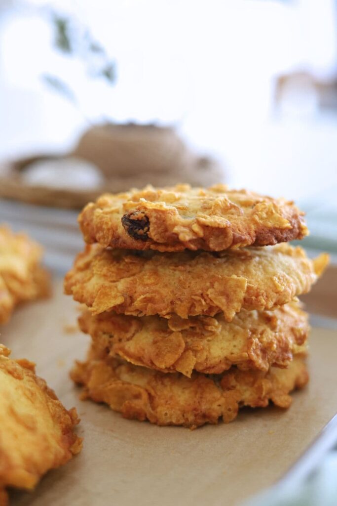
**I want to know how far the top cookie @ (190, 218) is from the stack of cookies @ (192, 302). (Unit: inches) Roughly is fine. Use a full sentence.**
The straight-line distance between the top cookie @ (190, 218) and the stack of cookies @ (192, 302) is 1 in.

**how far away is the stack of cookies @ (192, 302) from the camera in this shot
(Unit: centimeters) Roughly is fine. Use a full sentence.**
From where the picture was taken, the stack of cookies @ (192, 302) is about 25 cm away.

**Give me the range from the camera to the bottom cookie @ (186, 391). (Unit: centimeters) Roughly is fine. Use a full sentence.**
The camera is separated from the bottom cookie @ (186, 391) by 26 cm.

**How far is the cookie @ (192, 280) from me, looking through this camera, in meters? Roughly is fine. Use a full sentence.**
The distance between the lens and the cookie @ (192, 280) is 0.25 m.

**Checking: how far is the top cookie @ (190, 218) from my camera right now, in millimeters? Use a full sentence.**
Relative to the camera, the top cookie @ (190, 218) sits at a depth of 247 mm.

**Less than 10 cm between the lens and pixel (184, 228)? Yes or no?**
no

